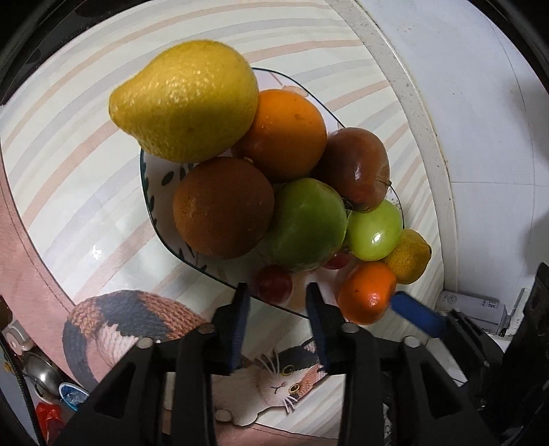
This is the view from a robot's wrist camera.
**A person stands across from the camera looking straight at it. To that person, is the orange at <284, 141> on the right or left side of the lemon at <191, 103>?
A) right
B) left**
B

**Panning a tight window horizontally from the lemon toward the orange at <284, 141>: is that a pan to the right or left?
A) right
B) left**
A

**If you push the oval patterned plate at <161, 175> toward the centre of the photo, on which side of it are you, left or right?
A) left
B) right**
A

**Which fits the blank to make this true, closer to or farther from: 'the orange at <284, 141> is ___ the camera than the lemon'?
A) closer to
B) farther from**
B

